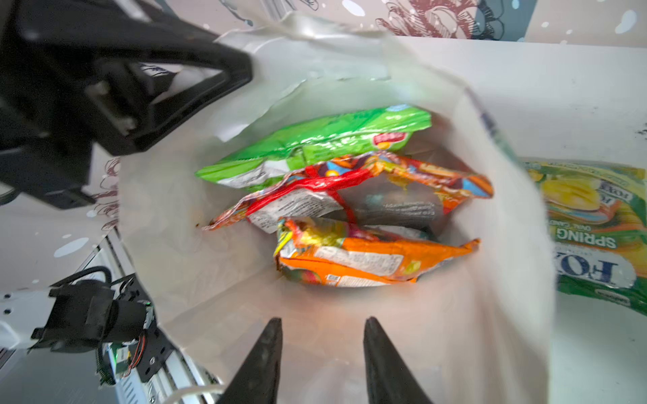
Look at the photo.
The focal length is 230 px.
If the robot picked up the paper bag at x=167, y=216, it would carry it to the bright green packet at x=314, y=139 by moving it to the right in the frame.
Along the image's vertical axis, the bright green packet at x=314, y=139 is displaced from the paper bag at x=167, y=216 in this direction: up.
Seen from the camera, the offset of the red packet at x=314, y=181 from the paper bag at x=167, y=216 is 11 cm to the right, 2 cm up and 0 cm forward.
